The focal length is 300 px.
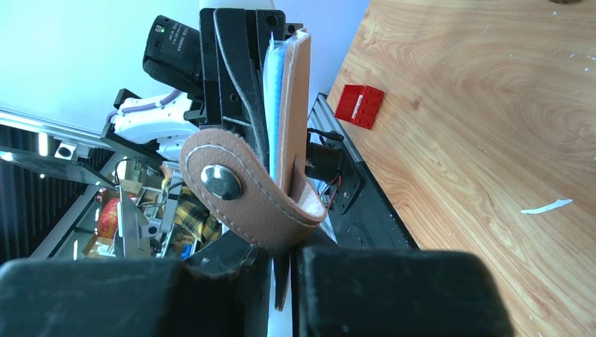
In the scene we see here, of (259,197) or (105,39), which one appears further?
(105,39)

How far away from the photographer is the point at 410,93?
0.41 m

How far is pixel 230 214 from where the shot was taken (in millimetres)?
77

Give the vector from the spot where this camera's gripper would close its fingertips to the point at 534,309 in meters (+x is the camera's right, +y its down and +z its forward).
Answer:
(0.170, 0.080, 0.055)

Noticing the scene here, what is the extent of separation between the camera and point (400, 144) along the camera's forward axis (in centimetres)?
40.1

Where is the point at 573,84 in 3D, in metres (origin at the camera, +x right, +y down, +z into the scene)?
(0.202, -0.060, 0.217)

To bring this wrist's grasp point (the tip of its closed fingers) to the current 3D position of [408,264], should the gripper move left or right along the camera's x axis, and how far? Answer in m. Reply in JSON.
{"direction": "right", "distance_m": 0.018}

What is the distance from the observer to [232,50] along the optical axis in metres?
0.20

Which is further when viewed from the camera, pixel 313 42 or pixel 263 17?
pixel 313 42

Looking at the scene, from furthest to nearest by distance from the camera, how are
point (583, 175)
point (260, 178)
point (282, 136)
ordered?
point (583, 175)
point (282, 136)
point (260, 178)

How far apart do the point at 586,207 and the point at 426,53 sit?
270mm

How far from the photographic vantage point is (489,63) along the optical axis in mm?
294

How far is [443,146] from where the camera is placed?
0.33 meters

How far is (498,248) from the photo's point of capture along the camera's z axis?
239 millimetres

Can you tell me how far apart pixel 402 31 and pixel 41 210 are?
5166mm

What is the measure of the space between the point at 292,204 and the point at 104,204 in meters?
5.39

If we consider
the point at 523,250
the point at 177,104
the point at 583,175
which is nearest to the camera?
the point at 583,175

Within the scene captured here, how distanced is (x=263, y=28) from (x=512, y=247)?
0.808ft

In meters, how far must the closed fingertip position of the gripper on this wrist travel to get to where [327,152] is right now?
0.38

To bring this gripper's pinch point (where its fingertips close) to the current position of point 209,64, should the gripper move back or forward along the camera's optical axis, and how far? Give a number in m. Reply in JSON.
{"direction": "forward", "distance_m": 0.073}

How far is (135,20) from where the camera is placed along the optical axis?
647mm

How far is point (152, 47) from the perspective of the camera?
0.897ft

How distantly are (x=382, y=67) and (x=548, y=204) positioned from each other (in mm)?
350

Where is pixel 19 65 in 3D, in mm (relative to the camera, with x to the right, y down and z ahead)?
(-624, -229, 676)

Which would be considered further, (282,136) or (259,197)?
(282,136)

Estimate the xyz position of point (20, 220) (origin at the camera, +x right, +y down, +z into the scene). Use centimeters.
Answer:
(-342.3, 67.4, 372.5)

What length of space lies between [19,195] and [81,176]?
156.11 inches
